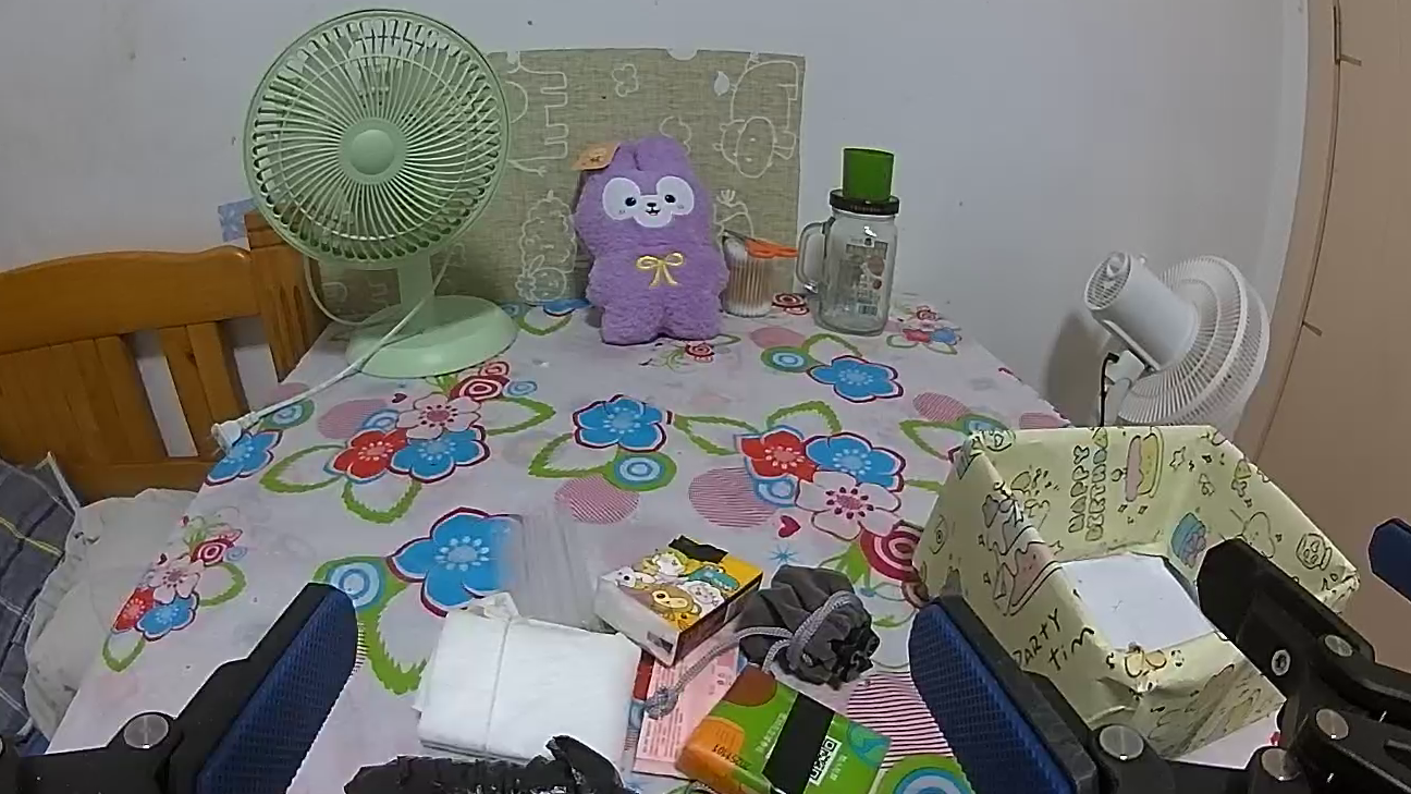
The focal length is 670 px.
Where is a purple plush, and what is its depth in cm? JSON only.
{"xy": [650, 243], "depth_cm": 63.2}
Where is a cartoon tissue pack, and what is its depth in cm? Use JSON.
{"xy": [677, 591], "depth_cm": 30.5}
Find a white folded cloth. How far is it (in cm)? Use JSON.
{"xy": [524, 689], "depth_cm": 26.2}
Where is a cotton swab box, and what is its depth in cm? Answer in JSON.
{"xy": [748, 281], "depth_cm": 69.9}
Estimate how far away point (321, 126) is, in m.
0.448
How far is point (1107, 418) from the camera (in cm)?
75.4
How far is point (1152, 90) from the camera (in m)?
0.691
